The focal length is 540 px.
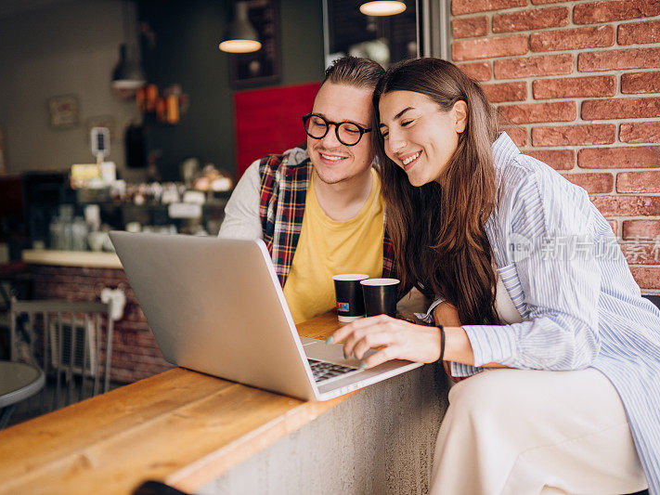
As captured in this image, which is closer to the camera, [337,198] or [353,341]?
[353,341]

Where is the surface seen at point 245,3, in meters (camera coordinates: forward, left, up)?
(5.42, 0.84, 2.42)

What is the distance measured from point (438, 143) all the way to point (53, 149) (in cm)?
695

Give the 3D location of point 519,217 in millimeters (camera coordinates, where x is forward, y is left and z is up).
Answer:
(1177, -412, 65)

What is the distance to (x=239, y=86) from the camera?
5703 millimetres

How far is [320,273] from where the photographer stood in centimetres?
180

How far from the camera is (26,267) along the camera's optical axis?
4.33 meters

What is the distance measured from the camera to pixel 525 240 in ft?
3.80

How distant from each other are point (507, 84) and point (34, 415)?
2.84m

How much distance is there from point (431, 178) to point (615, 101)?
0.90 meters

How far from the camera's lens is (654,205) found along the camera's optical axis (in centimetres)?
182

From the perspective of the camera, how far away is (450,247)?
133cm

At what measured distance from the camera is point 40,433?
87 centimetres

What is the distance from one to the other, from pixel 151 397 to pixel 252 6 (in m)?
5.18

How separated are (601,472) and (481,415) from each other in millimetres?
297

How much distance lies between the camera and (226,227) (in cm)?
189

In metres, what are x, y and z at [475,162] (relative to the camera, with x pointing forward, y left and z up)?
(1.29, -0.35, 0.20)

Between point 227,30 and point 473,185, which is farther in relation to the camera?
point 227,30

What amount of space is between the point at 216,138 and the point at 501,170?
504 cm

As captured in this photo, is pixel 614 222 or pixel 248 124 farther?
pixel 248 124

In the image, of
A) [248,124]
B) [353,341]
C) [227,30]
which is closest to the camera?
[353,341]

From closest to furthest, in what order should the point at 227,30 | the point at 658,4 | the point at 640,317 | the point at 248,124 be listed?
the point at 640,317 → the point at 658,4 → the point at 227,30 → the point at 248,124

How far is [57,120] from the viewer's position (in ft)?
22.9
